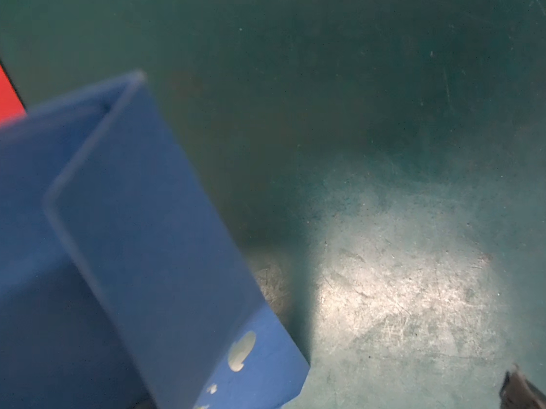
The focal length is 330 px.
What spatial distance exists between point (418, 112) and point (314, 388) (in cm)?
18.3

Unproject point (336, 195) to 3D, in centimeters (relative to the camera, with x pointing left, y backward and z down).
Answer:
(-4.0, -19.9, -0.5)

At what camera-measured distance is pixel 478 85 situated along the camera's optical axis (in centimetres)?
16.5

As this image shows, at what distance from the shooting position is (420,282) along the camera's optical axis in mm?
190

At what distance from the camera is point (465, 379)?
19.0 centimetres

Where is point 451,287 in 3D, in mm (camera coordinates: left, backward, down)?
(-111, -185, 48)

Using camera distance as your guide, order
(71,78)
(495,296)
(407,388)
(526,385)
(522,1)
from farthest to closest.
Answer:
1. (71,78)
2. (407,388)
3. (495,296)
4. (522,1)
5. (526,385)

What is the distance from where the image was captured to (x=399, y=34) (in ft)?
0.57

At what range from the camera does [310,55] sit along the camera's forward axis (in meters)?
0.19

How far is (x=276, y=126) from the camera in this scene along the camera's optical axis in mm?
204

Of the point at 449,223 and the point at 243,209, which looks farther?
the point at 243,209

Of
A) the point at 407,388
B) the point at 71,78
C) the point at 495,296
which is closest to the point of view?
the point at 495,296

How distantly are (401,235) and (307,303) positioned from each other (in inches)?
2.96

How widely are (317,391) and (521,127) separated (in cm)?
20.3

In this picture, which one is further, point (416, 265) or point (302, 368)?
point (302, 368)

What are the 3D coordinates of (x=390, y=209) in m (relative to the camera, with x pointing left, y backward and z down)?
(-0.072, -0.190, 0.003)

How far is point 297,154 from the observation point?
20.2 centimetres

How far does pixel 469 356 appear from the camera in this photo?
0.19 metres

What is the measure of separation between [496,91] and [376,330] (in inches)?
5.98

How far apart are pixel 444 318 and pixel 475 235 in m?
0.05

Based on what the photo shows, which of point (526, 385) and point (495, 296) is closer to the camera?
point (526, 385)

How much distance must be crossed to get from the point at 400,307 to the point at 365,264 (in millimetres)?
34

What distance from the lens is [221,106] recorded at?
213 mm
